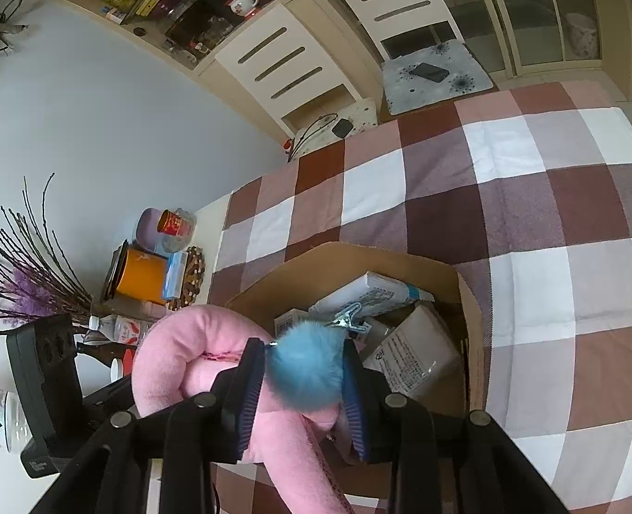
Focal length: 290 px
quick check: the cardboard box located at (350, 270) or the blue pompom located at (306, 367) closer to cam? Between the cardboard box located at (350, 270) and the blue pompom located at (306, 367), the one more in the foreground is the blue pompom.
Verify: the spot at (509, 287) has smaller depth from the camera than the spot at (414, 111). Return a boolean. True
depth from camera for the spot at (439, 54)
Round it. The z-distance from the camera to the spot at (439, 54) is 0.81 metres.
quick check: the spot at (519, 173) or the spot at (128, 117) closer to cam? Looking at the spot at (519, 173) and the spot at (128, 117), the camera sits closer to the spot at (519, 173).
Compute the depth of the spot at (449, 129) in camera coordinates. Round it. The range from the camera to the spot at (449, 129) is 0.37 metres.
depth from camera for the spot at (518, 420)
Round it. The distance between the lens and the spot at (518, 420) is 0.20 metres.
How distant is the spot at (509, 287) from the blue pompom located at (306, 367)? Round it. A straight line from the blue pompom located at (306, 367) to the spot at (509, 287) would be 0.26 metres long.
